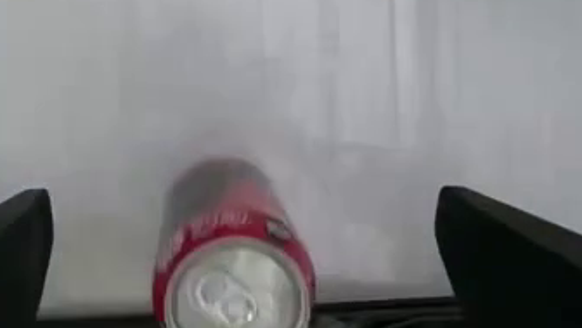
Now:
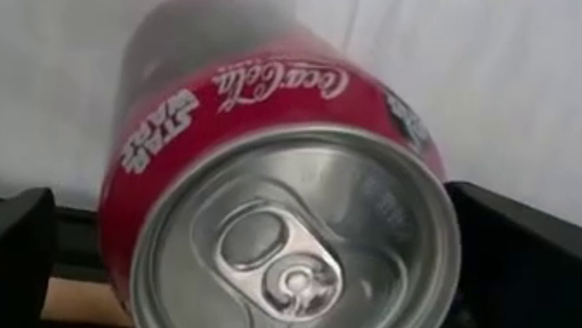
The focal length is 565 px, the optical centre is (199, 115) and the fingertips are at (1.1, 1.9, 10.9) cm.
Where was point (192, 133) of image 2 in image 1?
[182, 253]
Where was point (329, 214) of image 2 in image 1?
[243, 275]
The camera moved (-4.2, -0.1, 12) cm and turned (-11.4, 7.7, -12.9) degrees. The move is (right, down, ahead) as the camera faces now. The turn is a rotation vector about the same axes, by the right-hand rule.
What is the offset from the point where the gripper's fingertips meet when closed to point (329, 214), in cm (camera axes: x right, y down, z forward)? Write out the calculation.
In image 1: (243, 275)
Lens distortion: small
With the camera's turn undone = (243, 275) rotated by (11.4, -7.7, 12.9) degrees = (144, 157)
Parallax in x = 144 - 329 = -185 px
Pixels from centre = 144 - 199 = -55 px
Depth = (focal length × move right - pixels from centre × move ahead) / parallax = (565 × (-4.2) - (-55) × 12) / (-185) = (-2373 - (-660)) / (-185) = -1713 / (-185) = 9.3 cm
Right of the camera = (x - centre x) × depth / focal length = (329 - 199) × 9.3 / 565 = 2.1 cm
Down from the camera = (y - centre y) × depth / focal length = (214 - 115) × 9.3 / 565 = 1.6 cm
Offset = (right, down, depth) - fingertips = (2.1, 1.6, 9.3) - (1.1, 1.9, 10.9) = (1.0, -0.3, -1.6) cm
Between the fingers? yes
